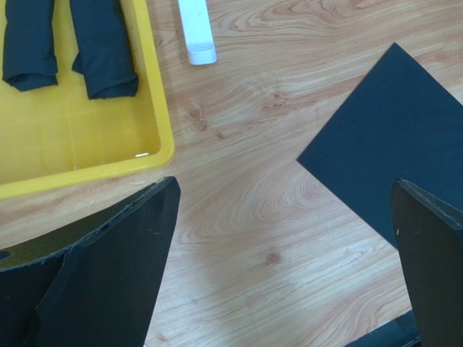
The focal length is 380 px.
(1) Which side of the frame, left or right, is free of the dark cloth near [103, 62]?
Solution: right
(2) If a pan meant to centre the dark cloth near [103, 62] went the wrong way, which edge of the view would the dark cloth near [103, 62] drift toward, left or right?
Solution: left
